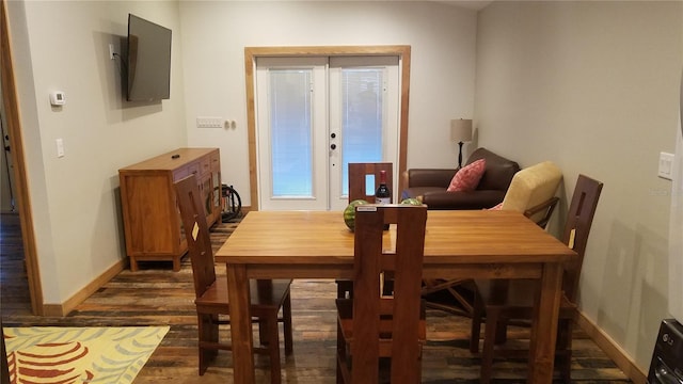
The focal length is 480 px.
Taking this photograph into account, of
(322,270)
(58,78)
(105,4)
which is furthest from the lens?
(105,4)

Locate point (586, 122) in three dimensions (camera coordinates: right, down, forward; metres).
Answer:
(1.53, -0.44, 2.98)

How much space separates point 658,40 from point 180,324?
3.13 m

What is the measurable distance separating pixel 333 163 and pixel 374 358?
13.8ft

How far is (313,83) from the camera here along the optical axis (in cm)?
569

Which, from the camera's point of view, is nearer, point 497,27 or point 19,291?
point 19,291

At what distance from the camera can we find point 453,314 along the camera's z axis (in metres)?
3.22

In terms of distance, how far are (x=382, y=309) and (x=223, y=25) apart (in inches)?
178

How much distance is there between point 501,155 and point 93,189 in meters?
3.65

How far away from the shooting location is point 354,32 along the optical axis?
5527mm

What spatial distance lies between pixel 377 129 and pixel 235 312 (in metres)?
4.02

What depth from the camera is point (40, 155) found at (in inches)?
119

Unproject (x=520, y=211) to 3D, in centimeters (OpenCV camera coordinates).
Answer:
(111, 12, 298)

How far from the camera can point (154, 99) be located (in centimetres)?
463

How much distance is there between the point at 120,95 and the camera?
159 inches

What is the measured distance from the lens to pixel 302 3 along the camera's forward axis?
547 cm

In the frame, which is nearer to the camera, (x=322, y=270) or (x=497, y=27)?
(x=322, y=270)

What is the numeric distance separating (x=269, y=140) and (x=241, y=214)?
979 mm

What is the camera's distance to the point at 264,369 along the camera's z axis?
8.62ft

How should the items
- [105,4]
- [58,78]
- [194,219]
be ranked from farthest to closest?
[105,4], [58,78], [194,219]

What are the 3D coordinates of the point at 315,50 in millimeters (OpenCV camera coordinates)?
(-302, -1635, 5531)

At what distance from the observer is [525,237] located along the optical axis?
222 centimetres

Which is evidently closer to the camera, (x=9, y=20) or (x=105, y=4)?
(x=9, y=20)
